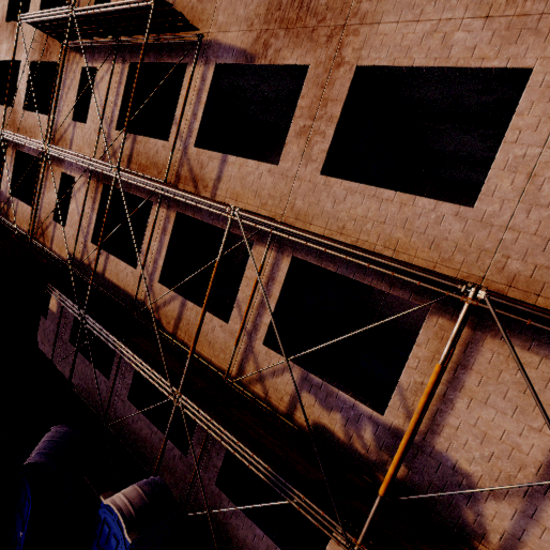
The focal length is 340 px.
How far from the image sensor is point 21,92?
15268mm

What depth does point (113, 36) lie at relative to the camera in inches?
422

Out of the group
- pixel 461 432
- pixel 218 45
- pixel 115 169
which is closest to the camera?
pixel 461 432

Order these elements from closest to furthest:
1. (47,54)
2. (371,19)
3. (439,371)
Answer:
1. (439,371)
2. (371,19)
3. (47,54)

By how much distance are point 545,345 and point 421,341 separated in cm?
168

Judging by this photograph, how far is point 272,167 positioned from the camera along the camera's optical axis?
797cm

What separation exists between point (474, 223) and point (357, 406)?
391 centimetres

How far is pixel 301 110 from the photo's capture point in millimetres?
7609

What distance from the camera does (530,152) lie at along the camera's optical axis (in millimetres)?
5559

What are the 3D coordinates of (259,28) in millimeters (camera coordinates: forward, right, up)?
(8239, -399, 5926)

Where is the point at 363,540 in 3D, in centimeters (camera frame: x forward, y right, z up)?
(497, 124, -378)

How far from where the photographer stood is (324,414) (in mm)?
7173

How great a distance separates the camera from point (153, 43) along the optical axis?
996 centimetres

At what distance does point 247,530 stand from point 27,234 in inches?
556

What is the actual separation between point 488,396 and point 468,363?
0.56m

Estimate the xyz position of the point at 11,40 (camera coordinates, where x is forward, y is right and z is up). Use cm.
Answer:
(1605, -1310, 1165)

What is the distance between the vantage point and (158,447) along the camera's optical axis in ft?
32.1

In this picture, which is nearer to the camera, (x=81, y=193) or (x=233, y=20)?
(x=233, y=20)

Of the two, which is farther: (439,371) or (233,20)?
(233,20)

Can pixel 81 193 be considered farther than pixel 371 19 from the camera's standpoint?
Yes

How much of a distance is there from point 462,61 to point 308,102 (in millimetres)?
2847

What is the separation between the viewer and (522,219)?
559 centimetres

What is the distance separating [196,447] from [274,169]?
744cm
